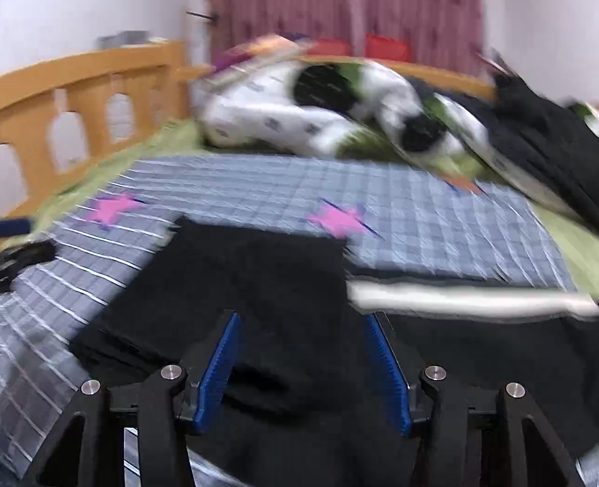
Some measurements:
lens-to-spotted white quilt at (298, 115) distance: 60.1 cm.
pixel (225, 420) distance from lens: 18.9 cm.
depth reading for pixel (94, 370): 19.0 cm.
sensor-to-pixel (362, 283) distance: 31.2 cm.
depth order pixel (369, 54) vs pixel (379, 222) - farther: Pixel (369, 54).
